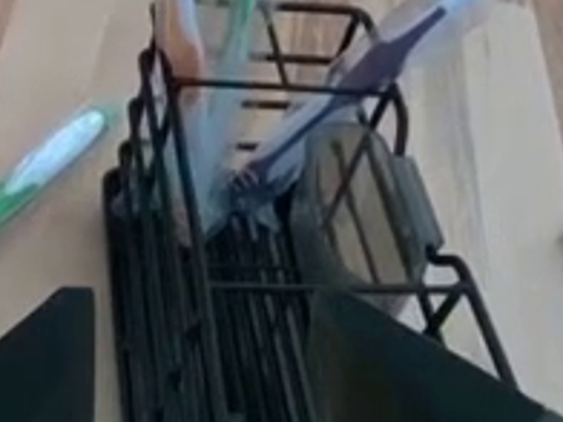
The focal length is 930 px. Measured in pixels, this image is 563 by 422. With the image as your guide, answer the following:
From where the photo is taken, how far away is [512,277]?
39.9 cm

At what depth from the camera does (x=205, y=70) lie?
282 millimetres

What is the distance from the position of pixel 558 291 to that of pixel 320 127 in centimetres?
14.1

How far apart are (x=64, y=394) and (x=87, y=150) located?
1.019 feet

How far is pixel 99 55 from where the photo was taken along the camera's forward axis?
0.42 metres

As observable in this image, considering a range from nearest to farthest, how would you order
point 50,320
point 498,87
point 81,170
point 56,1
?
point 50,320 < point 81,170 < point 56,1 < point 498,87

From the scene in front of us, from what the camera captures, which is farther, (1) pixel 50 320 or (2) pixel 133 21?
(2) pixel 133 21

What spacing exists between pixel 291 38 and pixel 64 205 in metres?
0.16

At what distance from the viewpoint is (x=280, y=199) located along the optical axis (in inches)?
13.98

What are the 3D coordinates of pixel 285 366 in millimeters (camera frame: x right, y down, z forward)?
(0, 53, 327)

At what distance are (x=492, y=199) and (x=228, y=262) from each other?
13.9cm

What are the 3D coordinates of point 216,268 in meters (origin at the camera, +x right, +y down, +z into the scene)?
(-0.024, 0.020, 0.337)

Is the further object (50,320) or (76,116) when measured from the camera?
(76,116)

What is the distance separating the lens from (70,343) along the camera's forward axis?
8.6cm

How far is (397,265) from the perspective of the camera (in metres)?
0.28

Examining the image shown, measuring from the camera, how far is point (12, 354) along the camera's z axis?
83 millimetres

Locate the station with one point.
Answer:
[274, 308]

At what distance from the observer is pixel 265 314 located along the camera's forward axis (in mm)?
337
